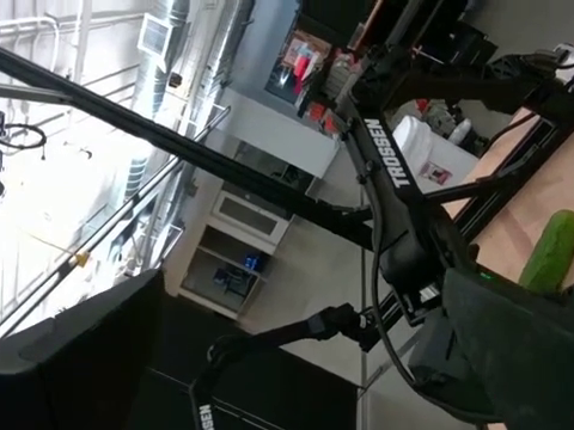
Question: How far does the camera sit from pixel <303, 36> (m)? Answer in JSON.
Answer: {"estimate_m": 3.336}

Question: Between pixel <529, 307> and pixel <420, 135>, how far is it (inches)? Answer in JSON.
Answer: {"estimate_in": 93.7}

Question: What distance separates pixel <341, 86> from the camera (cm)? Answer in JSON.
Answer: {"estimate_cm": 271.8}

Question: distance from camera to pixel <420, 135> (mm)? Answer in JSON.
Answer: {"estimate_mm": 2295}

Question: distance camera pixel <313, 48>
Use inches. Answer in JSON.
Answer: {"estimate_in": 123.7}

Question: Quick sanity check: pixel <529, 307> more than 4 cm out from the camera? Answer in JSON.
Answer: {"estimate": true}

